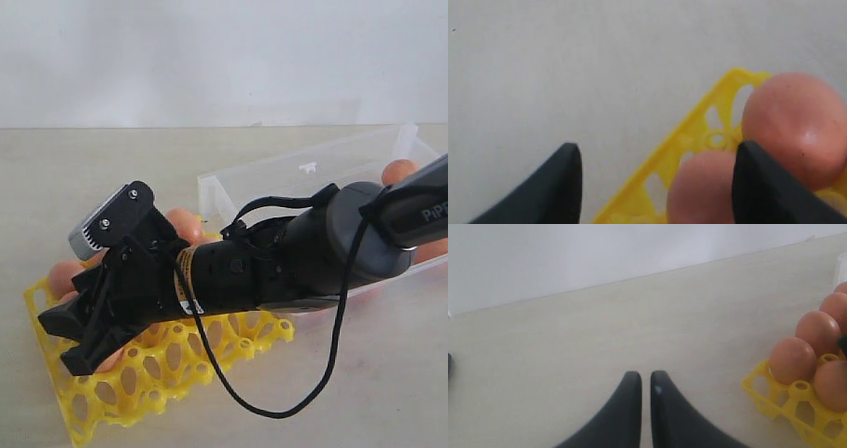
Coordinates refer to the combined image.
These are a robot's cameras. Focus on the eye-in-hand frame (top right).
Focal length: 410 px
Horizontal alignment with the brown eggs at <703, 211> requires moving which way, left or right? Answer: Right
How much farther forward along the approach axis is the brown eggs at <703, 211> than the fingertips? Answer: 0.009 meters
